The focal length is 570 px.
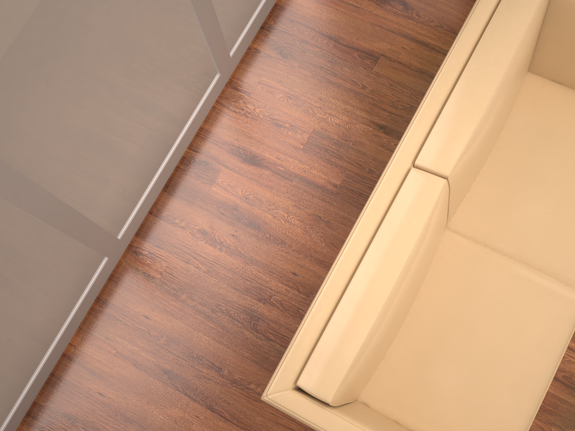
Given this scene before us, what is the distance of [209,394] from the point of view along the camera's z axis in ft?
8.23

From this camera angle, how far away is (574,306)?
2.08 meters

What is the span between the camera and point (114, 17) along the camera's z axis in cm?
196

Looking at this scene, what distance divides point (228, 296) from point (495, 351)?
1.20 m

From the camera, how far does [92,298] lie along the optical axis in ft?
8.66

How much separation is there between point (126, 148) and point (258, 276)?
0.80 metres

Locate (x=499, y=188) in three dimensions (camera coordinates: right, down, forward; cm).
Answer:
(83, -11, 224)

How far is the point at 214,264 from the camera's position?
2.69 metres

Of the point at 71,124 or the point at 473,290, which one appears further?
the point at 473,290

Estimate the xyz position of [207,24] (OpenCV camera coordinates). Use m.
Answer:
(-0.34, -0.80, 2.51)

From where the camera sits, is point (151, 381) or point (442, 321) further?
point (151, 381)

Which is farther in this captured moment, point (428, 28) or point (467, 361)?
point (428, 28)

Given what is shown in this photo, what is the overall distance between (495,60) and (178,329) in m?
1.71

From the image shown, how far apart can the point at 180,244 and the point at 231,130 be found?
0.61 meters

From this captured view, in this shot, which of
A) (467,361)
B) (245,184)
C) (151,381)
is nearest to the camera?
(467,361)

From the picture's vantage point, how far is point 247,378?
2.51m

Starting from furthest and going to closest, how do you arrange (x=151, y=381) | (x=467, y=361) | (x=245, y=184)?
(x=245, y=184) > (x=151, y=381) > (x=467, y=361)

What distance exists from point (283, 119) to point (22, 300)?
1.44 metres

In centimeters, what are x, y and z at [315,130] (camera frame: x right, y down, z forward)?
(14, -41, 284)

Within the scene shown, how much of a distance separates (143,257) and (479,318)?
154 cm

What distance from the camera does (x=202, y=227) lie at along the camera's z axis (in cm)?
274

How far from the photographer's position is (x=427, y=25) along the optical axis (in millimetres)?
2946

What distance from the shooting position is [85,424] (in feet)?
8.27
